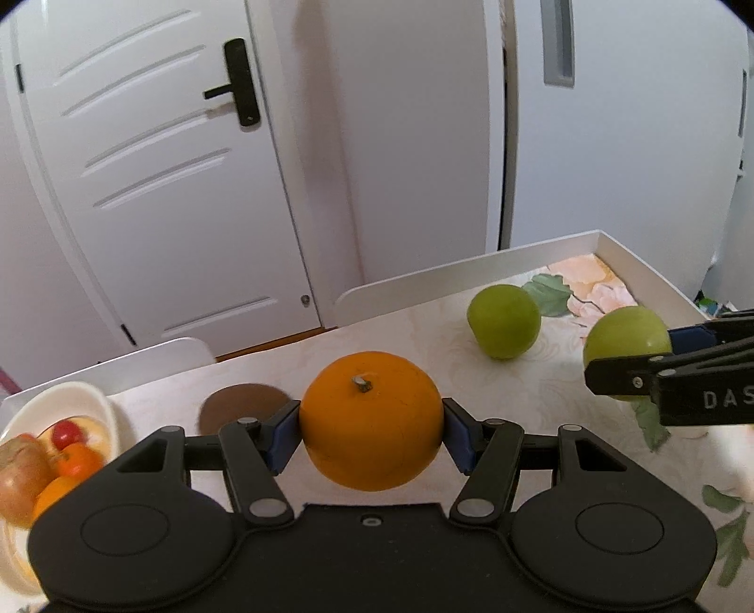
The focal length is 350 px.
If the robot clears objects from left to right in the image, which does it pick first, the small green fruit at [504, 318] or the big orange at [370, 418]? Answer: the big orange
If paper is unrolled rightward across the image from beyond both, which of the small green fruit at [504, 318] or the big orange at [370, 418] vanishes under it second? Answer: the small green fruit
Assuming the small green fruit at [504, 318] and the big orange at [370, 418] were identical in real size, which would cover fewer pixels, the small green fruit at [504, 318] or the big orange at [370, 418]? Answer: the small green fruit
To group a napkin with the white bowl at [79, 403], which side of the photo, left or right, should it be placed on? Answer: left
